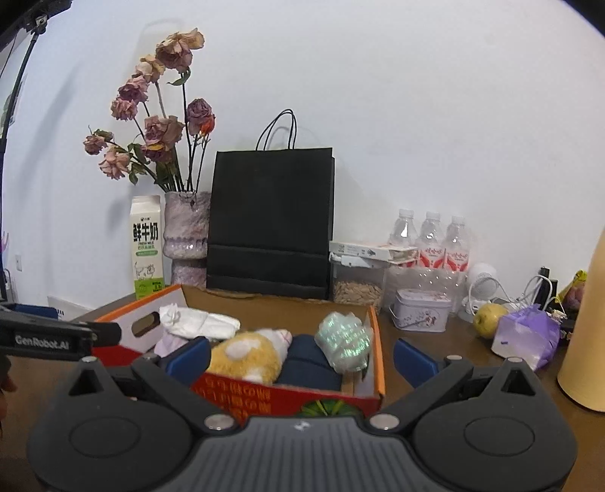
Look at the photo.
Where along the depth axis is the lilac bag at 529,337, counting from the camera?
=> 32.7 cm
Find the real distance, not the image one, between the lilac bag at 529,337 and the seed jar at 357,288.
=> 33.2 cm
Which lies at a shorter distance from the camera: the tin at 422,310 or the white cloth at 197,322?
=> the white cloth
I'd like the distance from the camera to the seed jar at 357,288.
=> 53.1 cm
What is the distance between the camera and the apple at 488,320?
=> 42.2 cm
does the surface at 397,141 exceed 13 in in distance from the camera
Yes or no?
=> yes
